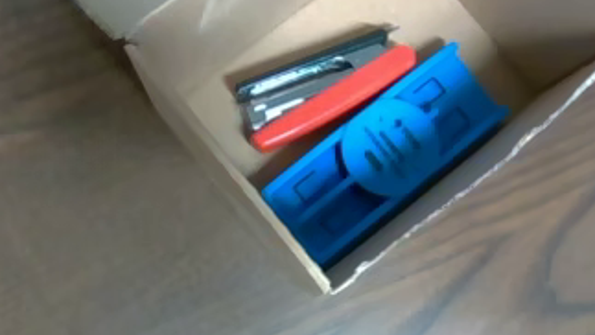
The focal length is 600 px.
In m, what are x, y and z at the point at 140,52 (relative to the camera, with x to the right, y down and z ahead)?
(-0.066, -0.048, 0.256)

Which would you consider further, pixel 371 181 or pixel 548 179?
pixel 548 179

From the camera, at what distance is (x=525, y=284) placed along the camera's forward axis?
350mm

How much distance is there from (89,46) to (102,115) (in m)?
0.042

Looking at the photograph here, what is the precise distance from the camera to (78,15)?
1.174 feet

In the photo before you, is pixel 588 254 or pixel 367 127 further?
pixel 588 254

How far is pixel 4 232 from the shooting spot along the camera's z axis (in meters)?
0.328

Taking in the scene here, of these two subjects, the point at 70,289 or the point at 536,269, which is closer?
the point at 70,289

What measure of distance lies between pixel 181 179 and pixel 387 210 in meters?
0.118

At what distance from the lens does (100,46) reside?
355 mm

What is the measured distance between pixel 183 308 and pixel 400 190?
0.448 feet

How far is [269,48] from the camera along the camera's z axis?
1.193 feet

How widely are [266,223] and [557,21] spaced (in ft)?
0.616

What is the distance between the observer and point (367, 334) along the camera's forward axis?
0.336m

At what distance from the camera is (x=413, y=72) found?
0.343 metres

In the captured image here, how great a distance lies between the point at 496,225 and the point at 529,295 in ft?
0.147

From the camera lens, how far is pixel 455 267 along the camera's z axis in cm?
34.8

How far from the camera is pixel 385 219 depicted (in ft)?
1.070

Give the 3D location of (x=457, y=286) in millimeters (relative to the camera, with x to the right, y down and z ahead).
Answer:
(93, 69, 346)

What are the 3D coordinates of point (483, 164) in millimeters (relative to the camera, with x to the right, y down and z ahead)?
(86, -1, 285)

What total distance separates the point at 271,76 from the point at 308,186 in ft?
0.222
